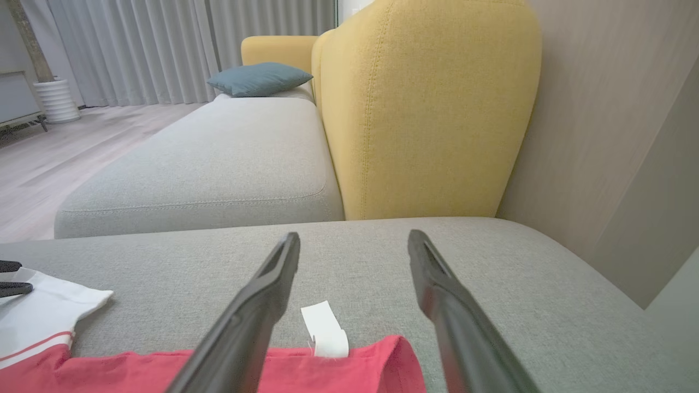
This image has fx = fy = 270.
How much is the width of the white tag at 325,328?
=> 2.6 cm or so.
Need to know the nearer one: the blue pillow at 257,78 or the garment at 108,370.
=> Going with the garment.
